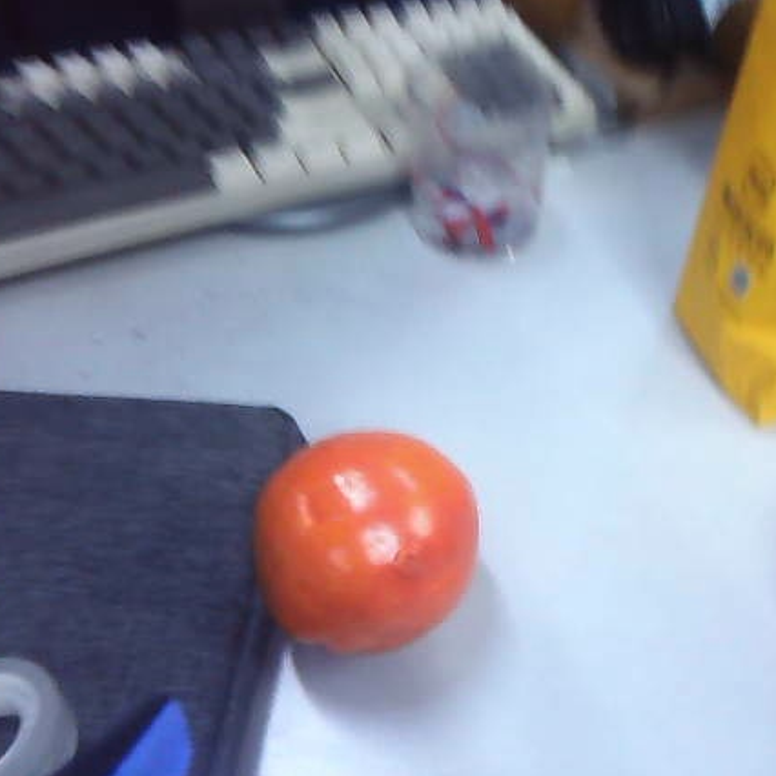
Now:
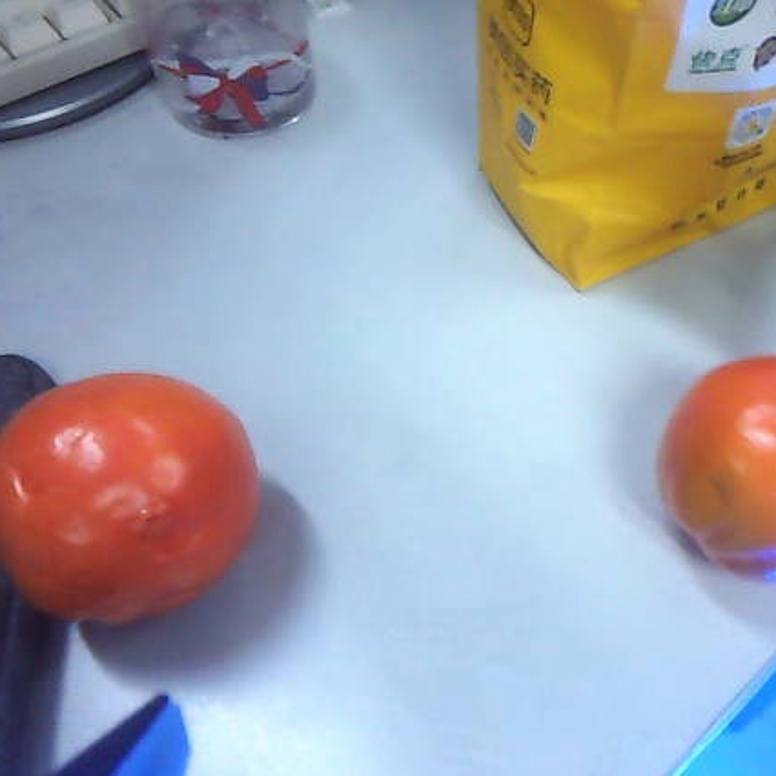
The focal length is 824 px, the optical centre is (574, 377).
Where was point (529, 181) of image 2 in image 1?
[733, 325]
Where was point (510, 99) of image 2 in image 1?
[730, 253]
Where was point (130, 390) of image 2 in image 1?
[400, 447]
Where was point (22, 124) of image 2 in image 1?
[298, 223]
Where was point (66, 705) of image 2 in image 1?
[274, 725]
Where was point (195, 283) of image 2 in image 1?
[423, 373]
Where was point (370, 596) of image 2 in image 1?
[550, 678]
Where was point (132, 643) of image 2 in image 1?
[336, 677]
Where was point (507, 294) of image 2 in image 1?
[691, 423]
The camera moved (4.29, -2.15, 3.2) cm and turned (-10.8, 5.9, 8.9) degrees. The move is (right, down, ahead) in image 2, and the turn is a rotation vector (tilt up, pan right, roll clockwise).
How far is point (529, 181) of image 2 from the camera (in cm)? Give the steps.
Same point in image 1: (733, 325)
Lens distortion: small
Corrected for the turn = (733, 325) rotated by (10.8, -5.9, -8.9) degrees = (628, 149)
Disparity in x = 628 - 529 = 99 px
Pixels from centre = 628 - 574 = 54 px
Depth = (focal length * move right - pixels from centre * move ahead) / disparity = (824 * 4.29 - 54 * 3.2) / 99 = (3534.96 - 172.8) / 99 = 3362.16 / 99 = 34.0 cm
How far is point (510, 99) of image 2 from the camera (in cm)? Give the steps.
Same point in image 1: (730, 253)
Lens distortion: small
Corrected for the turn = (730, 253) rotated by (10.8, -5.9, -8.9) degrees = (615, 73)
Disparity in x = 615 - 510 = 105 px
Pixels from centre = 615 - 574 = 41 px
Depth = (focal length * move right - pixels from centre * move ahead) / disparity = (824 * 4.29 - 41 * 3.2) / 105 = (3534.96 - 131.2) / 105 = 3403.76 / 105 = 32.4 cm
